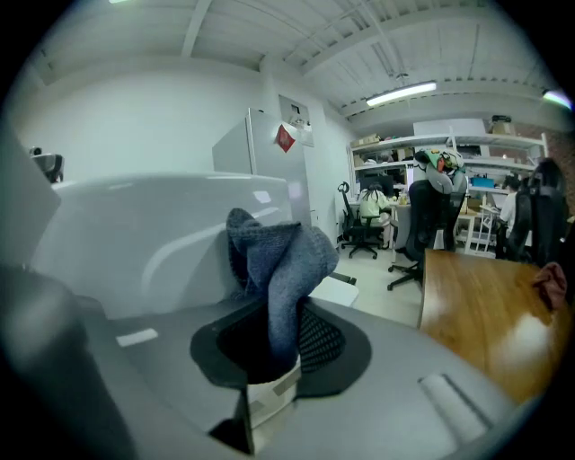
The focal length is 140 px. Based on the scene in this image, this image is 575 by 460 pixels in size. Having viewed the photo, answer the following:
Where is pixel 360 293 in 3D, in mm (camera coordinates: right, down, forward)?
(740, 659, 1184)

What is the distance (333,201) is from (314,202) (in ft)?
1.545

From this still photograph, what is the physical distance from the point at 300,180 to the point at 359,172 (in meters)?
2.545

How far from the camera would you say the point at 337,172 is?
2.229 metres

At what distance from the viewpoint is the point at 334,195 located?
189.4 cm

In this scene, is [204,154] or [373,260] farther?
[373,260]

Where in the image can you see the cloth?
[278, 261]

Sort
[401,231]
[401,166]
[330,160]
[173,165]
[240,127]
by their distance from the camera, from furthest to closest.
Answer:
[401,166] → [330,160] → [401,231] → [173,165] → [240,127]

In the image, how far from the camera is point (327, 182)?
5.756 feet

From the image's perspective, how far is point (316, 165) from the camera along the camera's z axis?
1.574 m

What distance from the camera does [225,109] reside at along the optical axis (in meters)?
1.015

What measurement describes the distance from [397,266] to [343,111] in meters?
3.214

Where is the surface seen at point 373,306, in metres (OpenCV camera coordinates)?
(0.769, 0.705, 0.985)

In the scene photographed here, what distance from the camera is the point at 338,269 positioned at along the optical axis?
1.659 meters

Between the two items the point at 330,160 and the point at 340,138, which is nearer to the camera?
the point at 330,160

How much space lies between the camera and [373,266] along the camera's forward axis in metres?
1.553

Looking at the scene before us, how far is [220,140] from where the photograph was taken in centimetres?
83.2

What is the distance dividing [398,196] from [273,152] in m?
2.523
